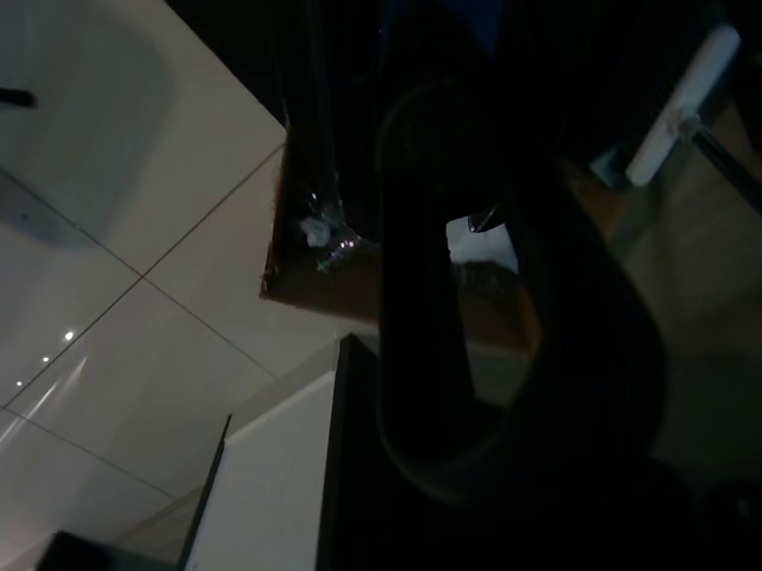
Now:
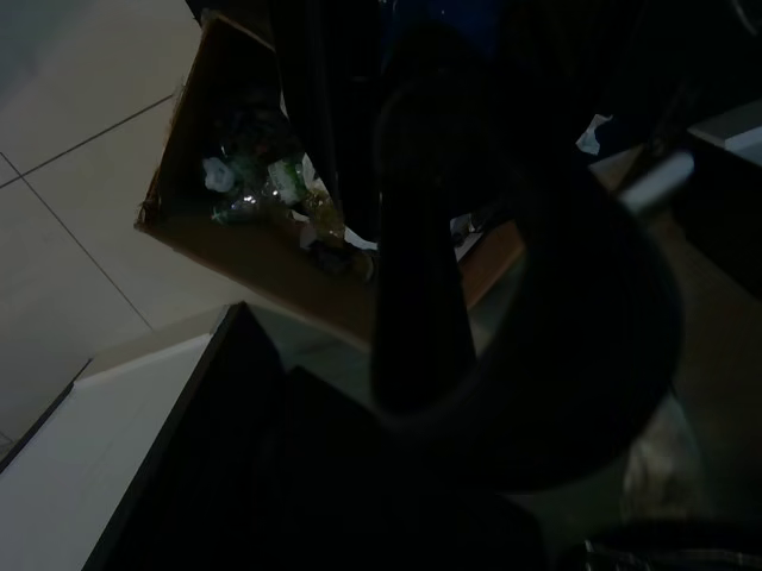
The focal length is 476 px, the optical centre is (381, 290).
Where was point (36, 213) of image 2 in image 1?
[158, 304]
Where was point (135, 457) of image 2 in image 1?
[314, 494]
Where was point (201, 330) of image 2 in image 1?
[325, 368]
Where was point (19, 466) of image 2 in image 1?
[211, 522]
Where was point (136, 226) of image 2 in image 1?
[260, 296]
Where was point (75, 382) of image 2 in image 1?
[225, 439]
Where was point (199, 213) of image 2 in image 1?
[304, 269]
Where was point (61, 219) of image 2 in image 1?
[180, 303]
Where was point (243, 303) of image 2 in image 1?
[352, 335]
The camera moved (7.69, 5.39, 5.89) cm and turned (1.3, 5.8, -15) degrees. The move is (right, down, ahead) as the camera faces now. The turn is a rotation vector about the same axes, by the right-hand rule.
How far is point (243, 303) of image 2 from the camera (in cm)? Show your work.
In image 1: (352, 335)
Lens distortion: small
With the camera's turn undone = (352, 335) rotated by (-1.3, -5.8, 15) degrees = (291, 331)
Disparity in x = 291 - 243 = 48 px
Pixels from centre = 291 - 381 = -90 px
Depth = (focal length * move right - pixels from centre * move ahead) / disparity = (476 * 7.69 - (-90) * 5.89) / 48 = (3660.44 - (-530.1)) / 48 = 4190.54 / 48 = 87.3 cm
